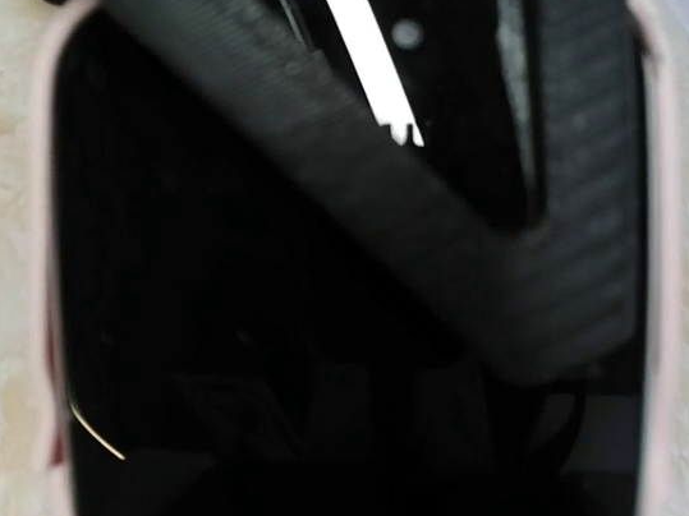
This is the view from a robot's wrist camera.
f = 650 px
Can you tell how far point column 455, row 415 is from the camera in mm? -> 73 millimeters
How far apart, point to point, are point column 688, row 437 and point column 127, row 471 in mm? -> 325 millimeters
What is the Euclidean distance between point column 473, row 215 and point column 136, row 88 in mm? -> 38 millimeters
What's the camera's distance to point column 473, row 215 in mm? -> 60 millimeters
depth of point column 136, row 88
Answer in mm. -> 67 millimeters
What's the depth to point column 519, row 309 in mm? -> 63 millimeters
